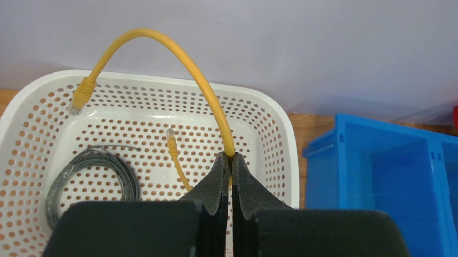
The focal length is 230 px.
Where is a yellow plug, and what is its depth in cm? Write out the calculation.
Location: (170, 133)
Endpoints: (167, 129), (186, 188)
Apparent span = √((186 - 167)² + (188 - 129)²) = 62 px
Actual span ≈ 9.7 cm
Depth = focal length × actual span / apparent span = 230 × 9.7 / 62 = 36.0 cm
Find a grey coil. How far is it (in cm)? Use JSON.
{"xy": [94, 156], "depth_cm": 33.5}
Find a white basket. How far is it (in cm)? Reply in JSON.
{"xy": [140, 104], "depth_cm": 35.6}
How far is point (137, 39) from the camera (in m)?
0.244
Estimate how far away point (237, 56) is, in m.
0.271
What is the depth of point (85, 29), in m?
0.230
